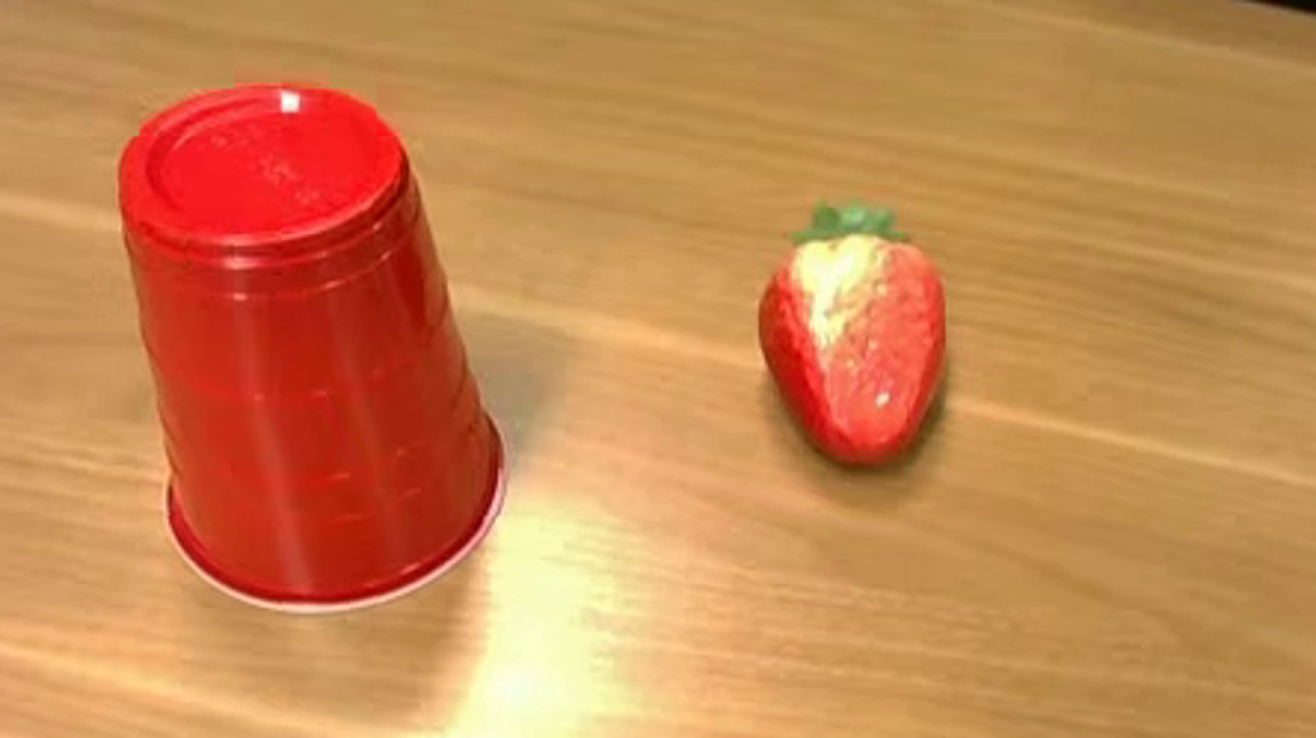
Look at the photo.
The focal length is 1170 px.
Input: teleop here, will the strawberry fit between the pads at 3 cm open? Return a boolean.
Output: False
